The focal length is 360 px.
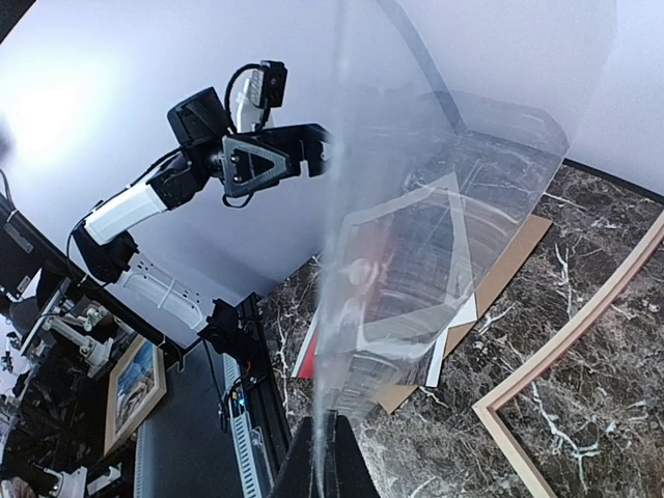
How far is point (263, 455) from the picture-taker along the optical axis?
540 millimetres

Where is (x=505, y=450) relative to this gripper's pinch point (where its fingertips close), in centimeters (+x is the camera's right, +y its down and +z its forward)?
(20.8, 17.6, 22.9)

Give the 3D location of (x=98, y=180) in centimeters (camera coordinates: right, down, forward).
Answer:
(-52.6, -16.3, 71.0)

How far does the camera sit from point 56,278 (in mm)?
883

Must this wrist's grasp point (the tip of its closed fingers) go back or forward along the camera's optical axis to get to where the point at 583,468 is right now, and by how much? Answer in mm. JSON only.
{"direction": "forward", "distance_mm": 169}

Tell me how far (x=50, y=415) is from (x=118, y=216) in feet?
11.312

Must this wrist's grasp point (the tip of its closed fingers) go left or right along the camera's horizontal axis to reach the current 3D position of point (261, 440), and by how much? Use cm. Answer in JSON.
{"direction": "left", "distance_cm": 10.8}

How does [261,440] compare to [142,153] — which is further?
[142,153]

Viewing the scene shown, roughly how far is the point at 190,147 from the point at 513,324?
19.81 inches

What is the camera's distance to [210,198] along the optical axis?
0.800 m

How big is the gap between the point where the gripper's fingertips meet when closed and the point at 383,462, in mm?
414

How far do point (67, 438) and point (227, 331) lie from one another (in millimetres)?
3230

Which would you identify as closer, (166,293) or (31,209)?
(166,293)

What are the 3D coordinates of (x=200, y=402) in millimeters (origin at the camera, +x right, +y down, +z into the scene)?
(-286, 357, 751)

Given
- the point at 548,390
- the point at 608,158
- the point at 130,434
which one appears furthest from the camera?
the point at 130,434

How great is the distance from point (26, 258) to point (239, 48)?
0.793 metres

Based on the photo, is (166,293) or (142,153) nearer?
(166,293)

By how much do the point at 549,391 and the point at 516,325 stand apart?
0.114 metres

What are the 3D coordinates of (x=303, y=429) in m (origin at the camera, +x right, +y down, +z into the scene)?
(-0.005, 0.045, 0.082)

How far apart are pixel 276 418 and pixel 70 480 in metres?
0.790

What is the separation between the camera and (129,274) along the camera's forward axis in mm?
585

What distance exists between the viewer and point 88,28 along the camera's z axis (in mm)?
556

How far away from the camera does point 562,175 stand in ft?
1.800

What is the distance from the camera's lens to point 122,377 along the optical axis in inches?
42.91

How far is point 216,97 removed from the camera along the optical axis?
0.407 metres

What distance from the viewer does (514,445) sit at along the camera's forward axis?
32.4 centimetres

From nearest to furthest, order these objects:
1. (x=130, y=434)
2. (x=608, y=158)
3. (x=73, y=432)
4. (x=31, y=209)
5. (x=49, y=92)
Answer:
(x=608, y=158) < (x=49, y=92) < (x=31, y=209) < (x=130, y=434) < (x=73, y=432)
